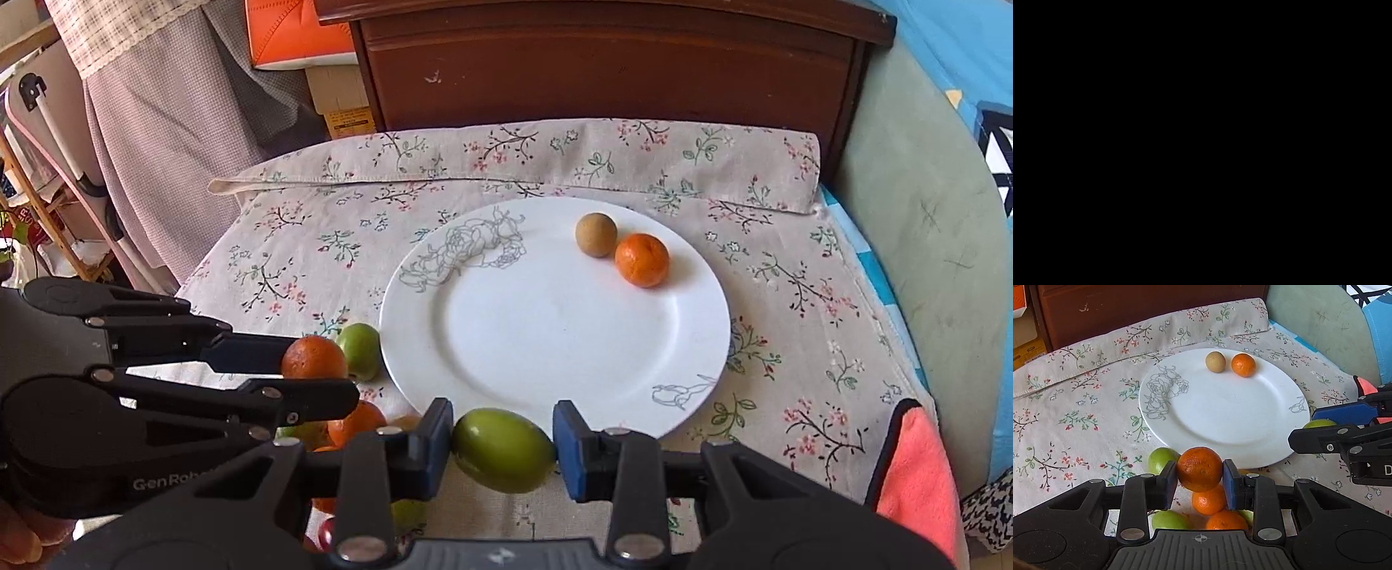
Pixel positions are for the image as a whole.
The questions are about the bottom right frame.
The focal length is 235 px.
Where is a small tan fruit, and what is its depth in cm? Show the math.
Pixel: (1216, 361)
Edges: (1210, 352), (1221, 372)
Size in the image = √((1221 − 1210)² + (372 − 352)²) = 23 px
Real size ≈ 3.0 cm
Distance from the camera = focal length × real size / size in the image = 235 × 3.0 / 23 = 30.7 cm
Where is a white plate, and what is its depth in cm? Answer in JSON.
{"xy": [1227, 418], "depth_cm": 26.0}
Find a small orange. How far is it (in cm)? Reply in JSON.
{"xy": [1243, 365], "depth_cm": 29.8}
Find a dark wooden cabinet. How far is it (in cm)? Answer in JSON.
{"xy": [1151, 285], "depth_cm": 32.0}
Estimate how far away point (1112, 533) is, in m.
0.166
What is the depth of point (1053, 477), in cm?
19.3
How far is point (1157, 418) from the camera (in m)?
0.238
